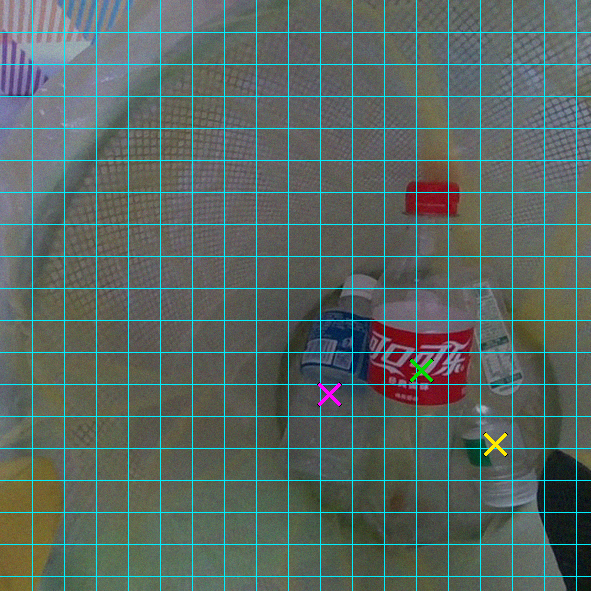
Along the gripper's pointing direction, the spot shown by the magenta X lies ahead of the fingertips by 22 centimeters.
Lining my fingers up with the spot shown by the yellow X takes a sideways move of 14 centimeters right.
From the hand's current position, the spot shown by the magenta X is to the right.
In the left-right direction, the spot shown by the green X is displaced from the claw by 7 centimeters right.
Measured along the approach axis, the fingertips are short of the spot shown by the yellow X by 18 centimeters.
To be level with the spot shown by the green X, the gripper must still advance 16 centimeters.
